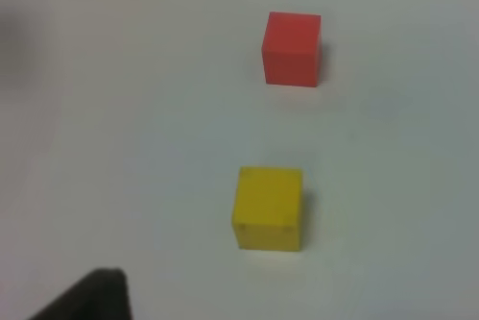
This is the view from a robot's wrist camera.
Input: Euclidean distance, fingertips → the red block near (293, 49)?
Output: 333 mm
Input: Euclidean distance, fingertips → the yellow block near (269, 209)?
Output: 243 mm
